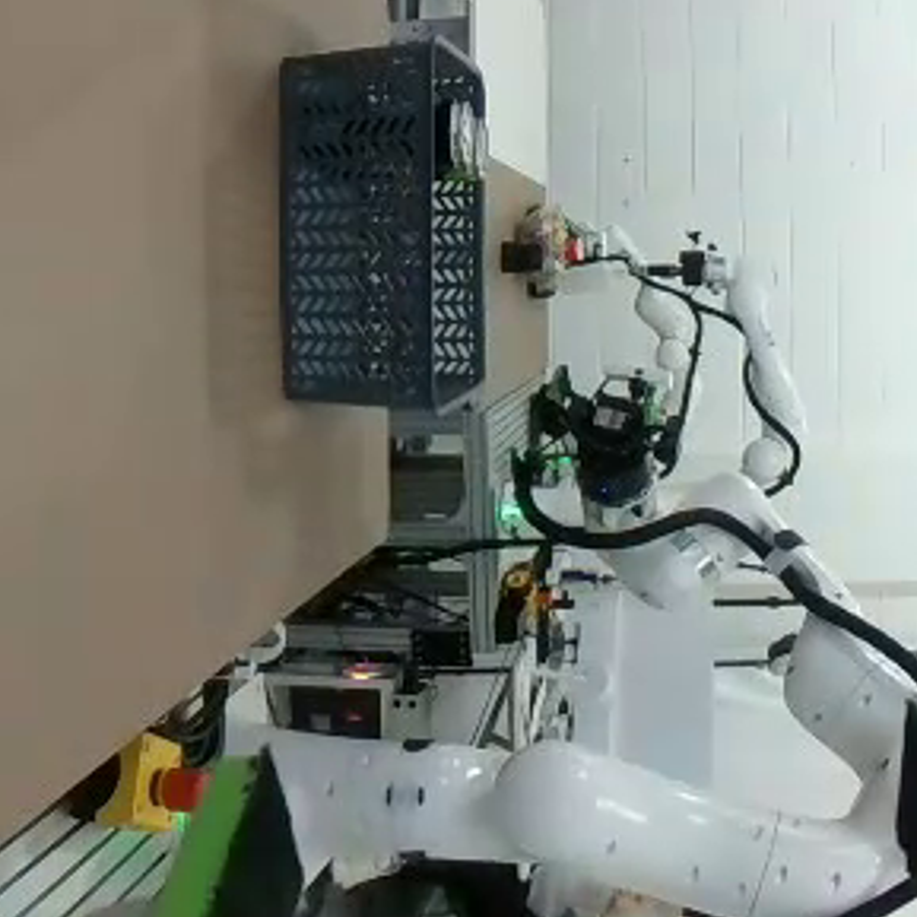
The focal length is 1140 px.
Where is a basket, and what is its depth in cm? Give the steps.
Location: (379, 128)
Edge pixels: (382, 49), (382, 404)
Size in pixels = 404 - 49 = 355 px
Actual size ≈ 27.7 cm
Depth = focal length · actual size / size in pixels = 1140 · 27.7 / 355 = 89.0 cm
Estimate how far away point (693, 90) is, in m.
4.242
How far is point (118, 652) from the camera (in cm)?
62.9
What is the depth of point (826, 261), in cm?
420.5
